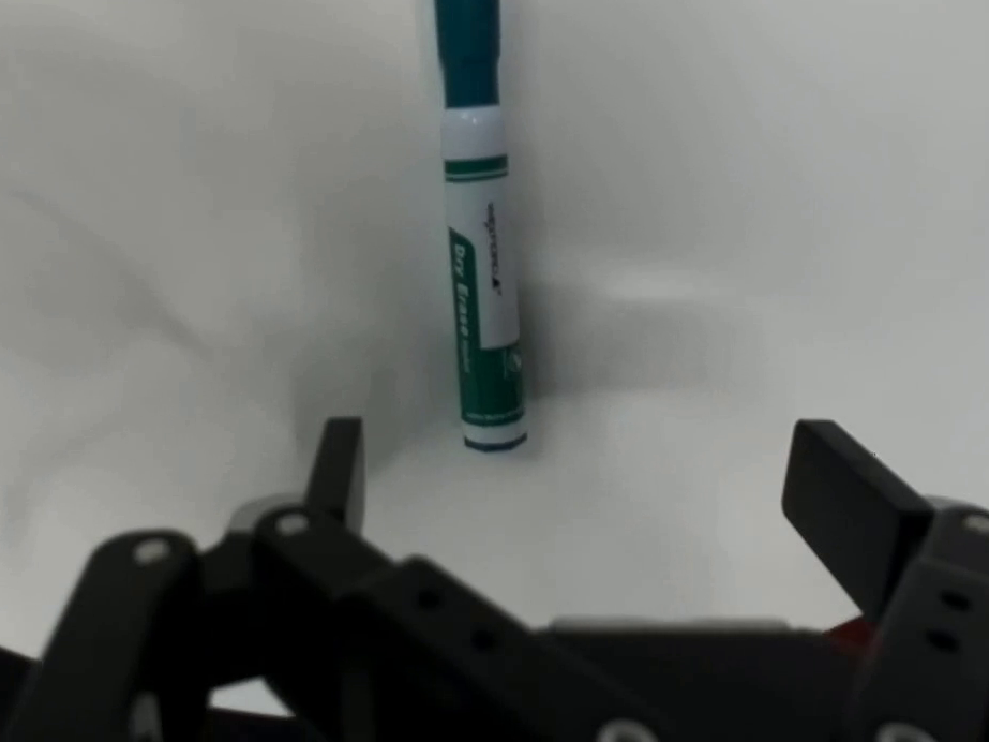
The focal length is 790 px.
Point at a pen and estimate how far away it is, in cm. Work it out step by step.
Location: (482, 248)
Edge pixels: (445, 211), (513, 207)
Size in the image = √((513 - 445)² + (211 - 207)²) = 68 px
Real size ≈ 1.9 cm
Depth = focal length × real size / size in the image = 790 × 1.9 / 68 = 22.1 cm
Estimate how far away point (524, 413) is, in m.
0.237
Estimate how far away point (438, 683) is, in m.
0.081
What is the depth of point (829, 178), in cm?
22.1
